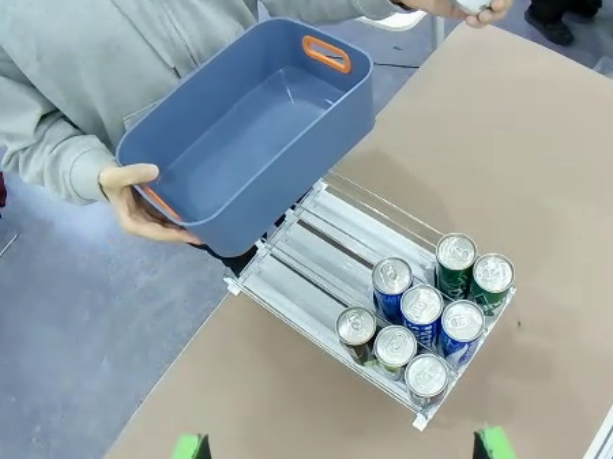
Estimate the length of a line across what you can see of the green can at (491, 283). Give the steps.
Physical span ~ 4.7 cm
Opposite edges: (473, 281), (510, 287)
Apparent span = sqrt((510 - 473)**2 + (287 - 281)**2) = 37 px
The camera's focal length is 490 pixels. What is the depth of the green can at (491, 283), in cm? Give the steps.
Distance = focal length * physical span / apparent span = 490 * 4.7 / 37 = 62.2 cm
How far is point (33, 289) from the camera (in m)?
1.952
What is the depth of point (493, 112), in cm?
84.0
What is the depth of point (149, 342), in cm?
176.8
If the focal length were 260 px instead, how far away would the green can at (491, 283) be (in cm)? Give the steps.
Distance = focal length * physical span / apparent span = 260 * 4.7 / 37 = 33.0 cm
